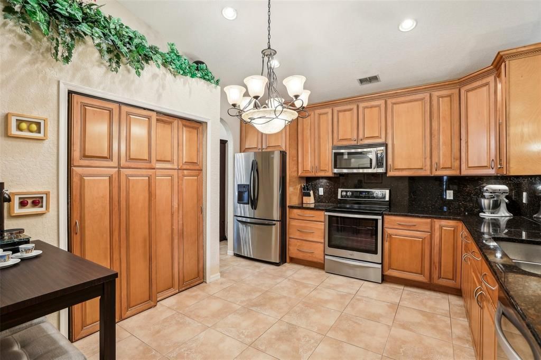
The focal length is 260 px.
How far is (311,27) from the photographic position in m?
2.61

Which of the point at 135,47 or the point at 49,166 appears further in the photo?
the point at 135,47

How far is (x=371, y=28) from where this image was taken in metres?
2.53

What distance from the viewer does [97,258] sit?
2172 mm

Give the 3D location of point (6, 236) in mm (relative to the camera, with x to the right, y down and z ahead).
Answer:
(-1481, 315, 1464)

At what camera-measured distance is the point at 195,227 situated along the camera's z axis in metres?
3.07

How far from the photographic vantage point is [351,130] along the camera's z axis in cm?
374

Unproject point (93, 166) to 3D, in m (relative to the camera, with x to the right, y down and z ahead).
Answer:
(-1.45, -0.11, 2.13)

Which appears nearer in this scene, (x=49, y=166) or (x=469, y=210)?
(x=49, y=166)

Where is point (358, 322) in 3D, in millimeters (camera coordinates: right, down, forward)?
(793, 1281, 2344)

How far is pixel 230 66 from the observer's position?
3420 mm

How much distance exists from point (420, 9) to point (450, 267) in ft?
8.62

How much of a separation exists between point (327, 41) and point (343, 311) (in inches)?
109

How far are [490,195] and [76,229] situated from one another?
398cm

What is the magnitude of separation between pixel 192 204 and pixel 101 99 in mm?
1378

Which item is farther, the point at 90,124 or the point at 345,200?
the point at 345,200

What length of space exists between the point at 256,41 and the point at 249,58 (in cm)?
32

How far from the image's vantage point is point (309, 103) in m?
4.11

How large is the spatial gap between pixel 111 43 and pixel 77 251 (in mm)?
1698

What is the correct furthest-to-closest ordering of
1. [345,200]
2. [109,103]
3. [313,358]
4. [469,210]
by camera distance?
[345,200], [469,210], [109,103], [313,358]

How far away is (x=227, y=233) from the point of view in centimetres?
492

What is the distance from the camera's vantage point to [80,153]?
205 centimetres

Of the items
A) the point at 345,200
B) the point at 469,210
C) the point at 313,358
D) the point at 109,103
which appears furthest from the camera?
the point at 345,200
